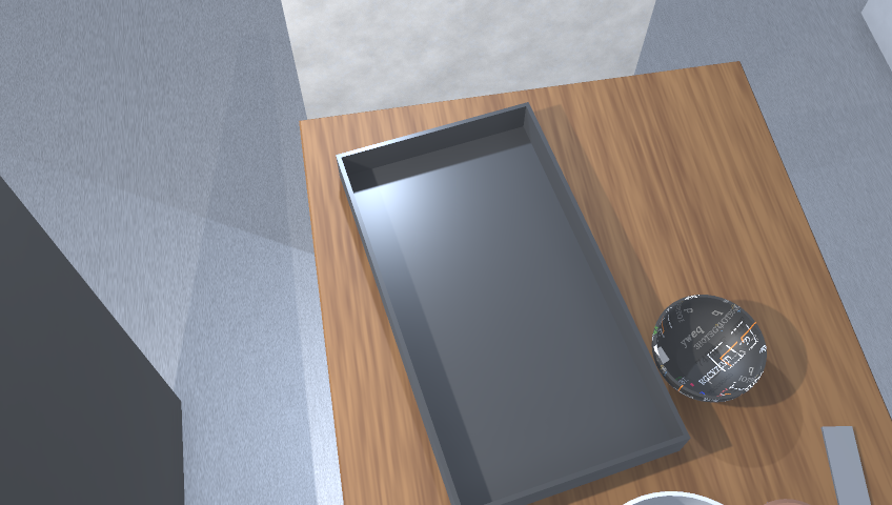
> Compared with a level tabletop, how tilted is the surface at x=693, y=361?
approximately 0°
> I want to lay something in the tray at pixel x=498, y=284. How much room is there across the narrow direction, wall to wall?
approximately 20 centimeters
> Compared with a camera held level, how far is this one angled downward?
approximately 62°
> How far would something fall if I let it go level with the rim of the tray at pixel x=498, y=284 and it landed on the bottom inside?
approximately 4 centimeters
